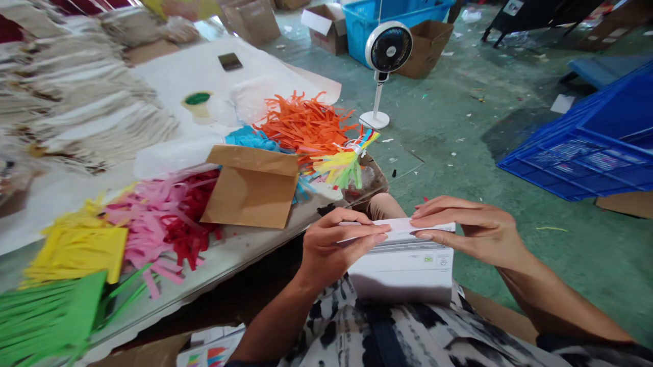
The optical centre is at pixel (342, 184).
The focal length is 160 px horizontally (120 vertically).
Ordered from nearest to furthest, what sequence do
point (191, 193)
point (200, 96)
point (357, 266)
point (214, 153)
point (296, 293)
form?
point (296, 293), point (357, 266), point (214, 153), point (191, 193), point (200, 96)

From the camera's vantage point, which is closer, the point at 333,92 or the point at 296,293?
the point at 296,293

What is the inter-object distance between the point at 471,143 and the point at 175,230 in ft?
6.49

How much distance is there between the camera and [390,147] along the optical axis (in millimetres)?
1398

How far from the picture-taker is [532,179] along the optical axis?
51.02 inches

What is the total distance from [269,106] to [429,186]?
1238 millimetres

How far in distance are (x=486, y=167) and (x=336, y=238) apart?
5.673 ft

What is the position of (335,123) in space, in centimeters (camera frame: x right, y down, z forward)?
(-2.0, -23.1, 46.0)

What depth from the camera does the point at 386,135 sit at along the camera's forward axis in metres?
1.54

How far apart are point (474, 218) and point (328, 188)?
0.28 meters

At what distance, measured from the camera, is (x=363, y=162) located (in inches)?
41.83

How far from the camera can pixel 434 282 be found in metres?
0.24

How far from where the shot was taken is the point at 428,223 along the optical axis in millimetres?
197

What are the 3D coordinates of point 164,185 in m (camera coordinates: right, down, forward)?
(-0.389, 0.004, 0.347)

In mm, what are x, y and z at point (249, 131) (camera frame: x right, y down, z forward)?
(-279, -209, 479)

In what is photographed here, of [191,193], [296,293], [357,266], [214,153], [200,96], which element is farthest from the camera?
[200,96]

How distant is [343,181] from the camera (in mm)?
366

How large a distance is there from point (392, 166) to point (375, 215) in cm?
80.0

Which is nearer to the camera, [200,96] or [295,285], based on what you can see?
[295,285]

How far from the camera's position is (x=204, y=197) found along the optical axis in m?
0.35

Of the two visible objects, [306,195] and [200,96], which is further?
[200,96]

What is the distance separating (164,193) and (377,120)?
62.36 inches

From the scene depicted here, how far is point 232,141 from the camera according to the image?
0.45 meters
